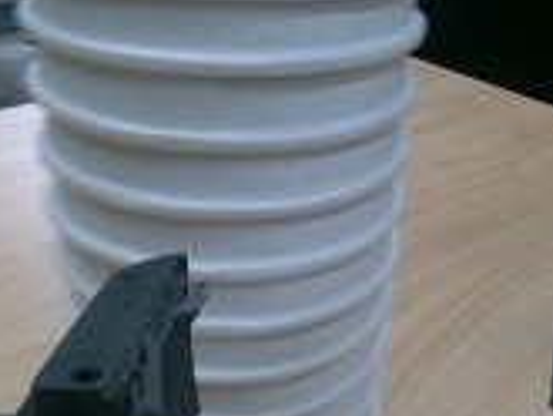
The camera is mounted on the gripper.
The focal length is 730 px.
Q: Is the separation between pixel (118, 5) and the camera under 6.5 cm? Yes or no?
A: No
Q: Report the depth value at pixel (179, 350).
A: Roughly 9.2 cm.
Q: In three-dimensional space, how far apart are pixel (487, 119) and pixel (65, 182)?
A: ~42.8 cm
